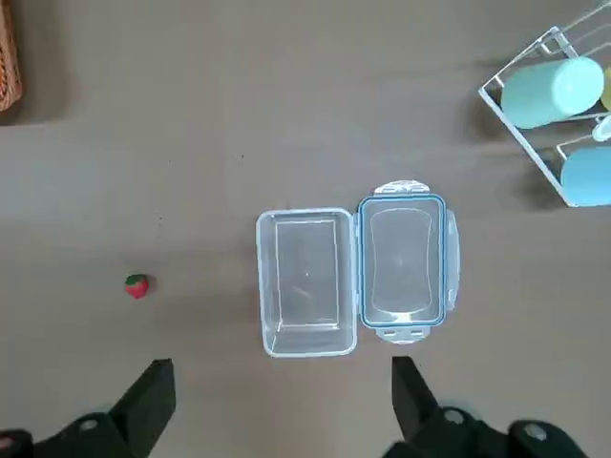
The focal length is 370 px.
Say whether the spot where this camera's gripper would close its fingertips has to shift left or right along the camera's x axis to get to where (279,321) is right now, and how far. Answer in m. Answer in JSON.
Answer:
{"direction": "left", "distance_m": 0.034}

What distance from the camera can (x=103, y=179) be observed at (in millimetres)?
550

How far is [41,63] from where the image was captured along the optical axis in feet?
1.747

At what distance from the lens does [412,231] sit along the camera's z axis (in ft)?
1.821

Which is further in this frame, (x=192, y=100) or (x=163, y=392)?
(x=192, y=100)

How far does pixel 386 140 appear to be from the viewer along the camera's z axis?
54.4 cm

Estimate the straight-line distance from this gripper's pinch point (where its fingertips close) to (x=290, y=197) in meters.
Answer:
0.411

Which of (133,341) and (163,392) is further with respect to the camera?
(133,341)

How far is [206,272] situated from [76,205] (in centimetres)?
21.9

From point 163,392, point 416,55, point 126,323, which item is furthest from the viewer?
point 126,323

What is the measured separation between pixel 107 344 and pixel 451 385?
54.4 centimetres

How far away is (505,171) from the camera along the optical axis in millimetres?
548

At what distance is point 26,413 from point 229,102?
586 mm

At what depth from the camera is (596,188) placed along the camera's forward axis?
43.6 centimetres

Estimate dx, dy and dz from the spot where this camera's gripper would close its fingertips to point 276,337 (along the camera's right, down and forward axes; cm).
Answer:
(-3.7, 10.7, 40.2)

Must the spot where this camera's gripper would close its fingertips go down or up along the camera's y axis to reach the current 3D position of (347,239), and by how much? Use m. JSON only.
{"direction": "up", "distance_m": 0.042}

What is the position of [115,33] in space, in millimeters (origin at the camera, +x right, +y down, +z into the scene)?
(-275, -284, 529)

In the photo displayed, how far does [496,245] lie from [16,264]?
73.4 centimetres

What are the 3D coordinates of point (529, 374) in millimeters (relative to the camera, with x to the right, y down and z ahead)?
(352, 228, 579)

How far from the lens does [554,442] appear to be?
8.5cm

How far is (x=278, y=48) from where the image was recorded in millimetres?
531

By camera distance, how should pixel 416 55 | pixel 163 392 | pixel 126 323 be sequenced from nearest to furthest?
pixel 163 392 → pixel 416 55 → pixel 126 323

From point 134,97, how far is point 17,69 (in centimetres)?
15.4

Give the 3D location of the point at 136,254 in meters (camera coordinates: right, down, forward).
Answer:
(-0.259, 0.036, 0.561)

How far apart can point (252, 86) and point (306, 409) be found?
1.653ft

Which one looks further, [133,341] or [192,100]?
[133,341]

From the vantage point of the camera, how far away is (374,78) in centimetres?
53.5
